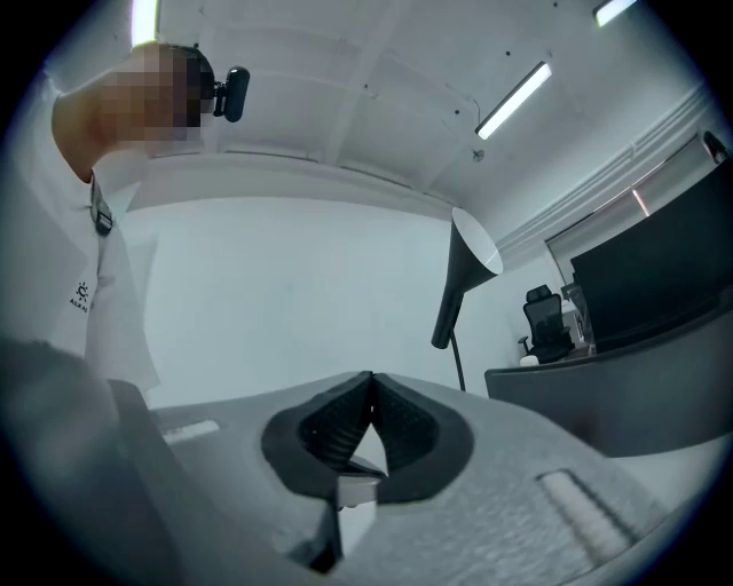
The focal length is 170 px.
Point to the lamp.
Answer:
[464,280]

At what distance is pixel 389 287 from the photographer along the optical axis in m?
1.447

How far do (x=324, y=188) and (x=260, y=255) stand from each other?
1.297 meters

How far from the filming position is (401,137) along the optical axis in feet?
6.219

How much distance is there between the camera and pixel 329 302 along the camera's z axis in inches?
46.37

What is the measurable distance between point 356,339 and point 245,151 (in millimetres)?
2530

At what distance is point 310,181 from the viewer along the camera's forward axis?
1.849m

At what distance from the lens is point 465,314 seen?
1.761 m

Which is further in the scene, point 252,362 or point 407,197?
point 407,197

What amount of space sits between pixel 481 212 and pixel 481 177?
2.123ft

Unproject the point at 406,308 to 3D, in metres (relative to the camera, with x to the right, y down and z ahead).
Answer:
(0.309, 0.174, 1.442)

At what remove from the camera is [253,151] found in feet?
5.178

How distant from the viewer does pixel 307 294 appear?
1.130m

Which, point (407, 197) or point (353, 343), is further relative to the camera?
point (407, 197)

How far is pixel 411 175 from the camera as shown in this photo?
2529 mm

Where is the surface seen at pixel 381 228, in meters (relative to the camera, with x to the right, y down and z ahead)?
(0.124, -0.598, 1.677)

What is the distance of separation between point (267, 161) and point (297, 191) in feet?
1.929

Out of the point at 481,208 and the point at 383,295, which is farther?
the point at 481,208
